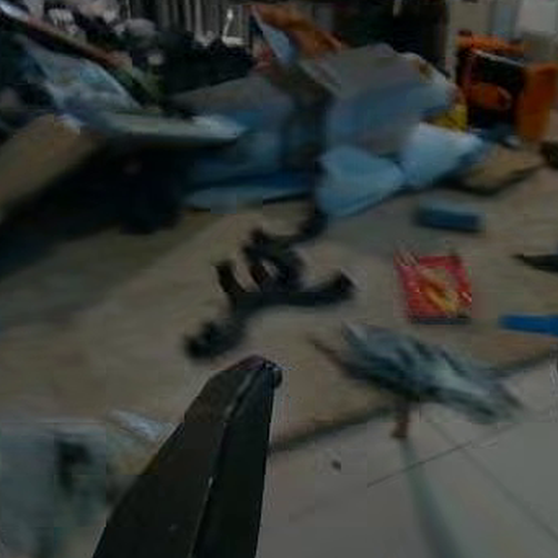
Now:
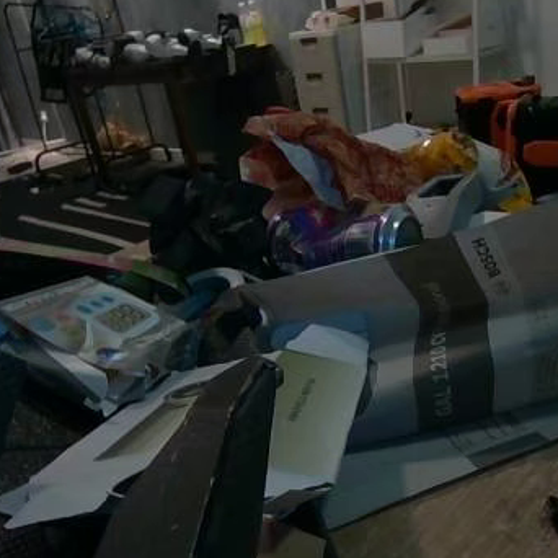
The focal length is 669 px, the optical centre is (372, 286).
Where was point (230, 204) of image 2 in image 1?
[233, 62]
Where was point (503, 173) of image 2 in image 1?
[449, 100]
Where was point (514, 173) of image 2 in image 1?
[458, 104]
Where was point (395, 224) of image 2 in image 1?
hidden
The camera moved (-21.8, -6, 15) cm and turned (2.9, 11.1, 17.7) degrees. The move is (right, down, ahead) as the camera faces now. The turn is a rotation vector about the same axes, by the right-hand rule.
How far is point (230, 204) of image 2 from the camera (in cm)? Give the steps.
Match in image 1: (233, 62)
Lens distortion: small
Without the rotation = (233, 62) rotated by (-2.9, -11.1, -17.7) degrees = (34, 160)
Parallax in x = 34 - 230 = -196 px
Pixels from centre = 34 - 372 = -338 px
Depth = (focal length × move right - pixels from centre × move ahead) / parallax = (669 × (-21.8) - (-338) × 15) / (-196) = (-14584.2 - (-5070)) / (-196) = -9514.2 / (-196) = 48.5 cm
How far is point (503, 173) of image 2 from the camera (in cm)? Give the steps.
Match in image 1: (449, 100)
Lens distortion: small
Without the rotation = (449, 100) rotated by (-2.9, -11.1, -17.7) degrees = (266, 140)
Parallax in x = 266 - 503 = -237 px
Pixels from centre = 266 - 372 = -106 px
Depth = (focal length × move right - pixels from centre × move ahead) / parallax = (669 × (-21.8) - (-106) × 15) / (-237) = (-14584.2 - (-1590)) / (-237) = -12994.2 / (-237) = 54.8 cm
